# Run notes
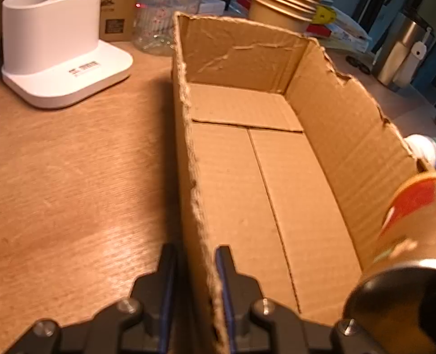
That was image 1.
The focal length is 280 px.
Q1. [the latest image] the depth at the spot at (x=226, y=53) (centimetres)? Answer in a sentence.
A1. The depth is 21.7 centimetres.

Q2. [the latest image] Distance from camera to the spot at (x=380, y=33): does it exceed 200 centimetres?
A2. no

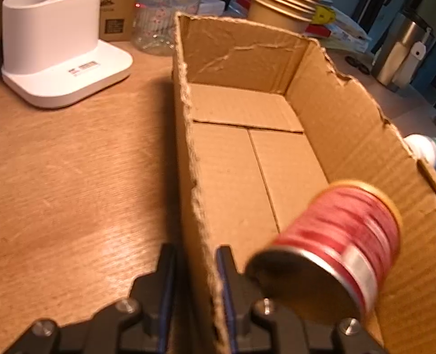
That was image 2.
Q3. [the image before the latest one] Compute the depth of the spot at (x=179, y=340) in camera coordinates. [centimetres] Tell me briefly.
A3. Roughly 10.5 centimetres from the viewpoint.

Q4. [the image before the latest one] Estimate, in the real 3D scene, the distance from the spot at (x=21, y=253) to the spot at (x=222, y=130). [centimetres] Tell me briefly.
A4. Close to 15.4 centimetres.

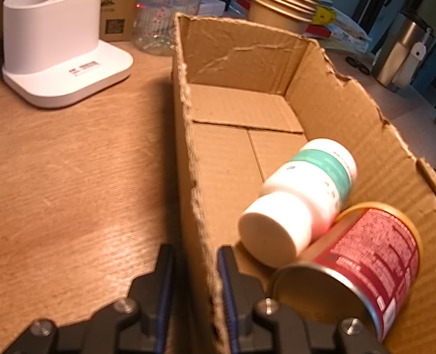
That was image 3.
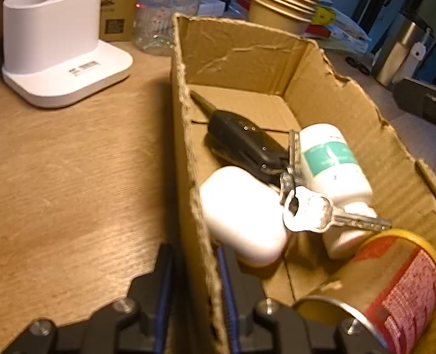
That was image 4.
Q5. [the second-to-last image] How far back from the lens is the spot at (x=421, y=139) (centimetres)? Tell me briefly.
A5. About 35.6 centimetres from the camera.

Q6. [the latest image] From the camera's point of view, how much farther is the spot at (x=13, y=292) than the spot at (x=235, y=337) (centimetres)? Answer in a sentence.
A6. It's 2.2 centimetres farther away.

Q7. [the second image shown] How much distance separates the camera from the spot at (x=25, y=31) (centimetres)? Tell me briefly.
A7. Somewhere near 14.4 centimetres.

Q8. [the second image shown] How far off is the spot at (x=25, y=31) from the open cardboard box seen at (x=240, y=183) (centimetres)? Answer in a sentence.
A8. They're about 19.2 centimetres apart.

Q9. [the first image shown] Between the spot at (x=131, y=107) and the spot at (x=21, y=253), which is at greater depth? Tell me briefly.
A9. Looks like the spot at (x=131, y=107).

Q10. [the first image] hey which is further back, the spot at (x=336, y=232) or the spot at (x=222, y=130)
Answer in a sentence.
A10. The more distant is the spot at (x=222, y=130).

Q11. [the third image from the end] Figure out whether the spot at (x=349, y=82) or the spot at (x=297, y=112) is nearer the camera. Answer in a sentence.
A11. It looks like the spot at (x=349, y=82) is nearer.

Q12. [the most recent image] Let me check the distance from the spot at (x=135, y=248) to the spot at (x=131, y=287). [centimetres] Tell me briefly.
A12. Roughly 4.3 centimetres.

